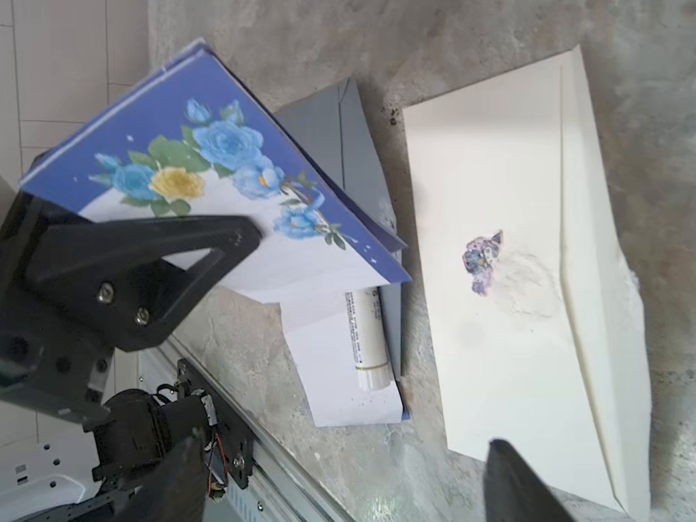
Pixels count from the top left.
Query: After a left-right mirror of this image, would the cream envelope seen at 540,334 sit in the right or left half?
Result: Left
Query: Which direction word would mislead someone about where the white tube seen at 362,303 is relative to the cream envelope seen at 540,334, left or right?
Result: Right
